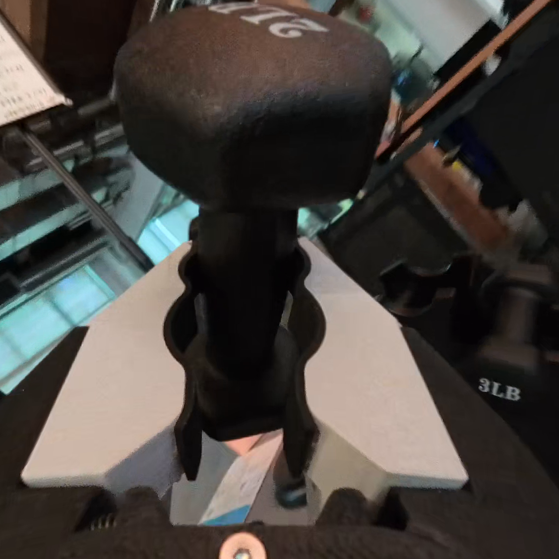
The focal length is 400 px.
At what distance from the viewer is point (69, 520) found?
0.05 metres

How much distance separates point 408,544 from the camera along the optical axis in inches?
2.10

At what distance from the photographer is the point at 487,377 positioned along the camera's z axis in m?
0.34

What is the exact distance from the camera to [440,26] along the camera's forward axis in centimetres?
382.4

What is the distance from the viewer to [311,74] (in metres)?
0.08

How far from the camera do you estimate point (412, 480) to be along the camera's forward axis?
2.56 inches

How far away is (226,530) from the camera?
0.172 feet

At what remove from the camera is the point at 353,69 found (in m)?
0.09

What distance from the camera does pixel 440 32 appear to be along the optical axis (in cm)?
383.5
